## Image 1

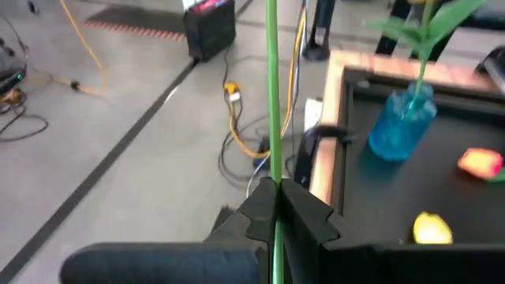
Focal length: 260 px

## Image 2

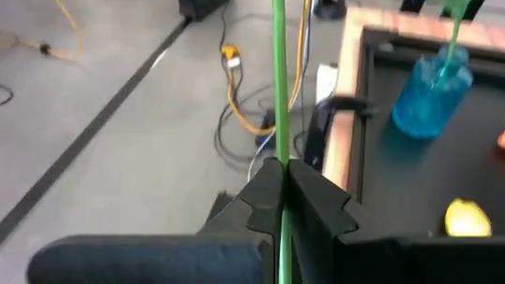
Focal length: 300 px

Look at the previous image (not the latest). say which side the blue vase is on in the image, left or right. Right.
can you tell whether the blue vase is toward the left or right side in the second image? Right.
